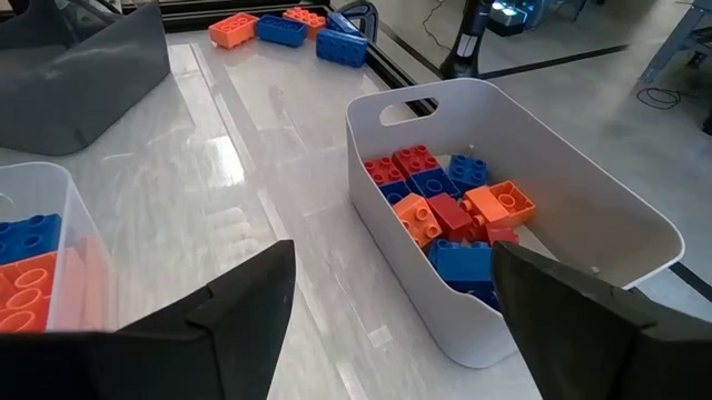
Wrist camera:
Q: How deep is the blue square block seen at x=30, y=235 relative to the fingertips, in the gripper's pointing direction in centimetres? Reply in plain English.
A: 9 cm along the approach axis.
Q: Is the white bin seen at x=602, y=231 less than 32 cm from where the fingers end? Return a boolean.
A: True
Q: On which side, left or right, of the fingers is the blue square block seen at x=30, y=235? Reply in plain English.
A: Left, judging by the image.
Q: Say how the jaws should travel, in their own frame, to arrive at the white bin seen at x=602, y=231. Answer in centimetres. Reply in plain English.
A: It's 16 cm right, 5 cm down and 12 cm forward in the gripper's frame.
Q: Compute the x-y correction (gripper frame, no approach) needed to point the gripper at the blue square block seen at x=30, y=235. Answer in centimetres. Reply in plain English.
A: Shift 20 cm left and 4 cm down.
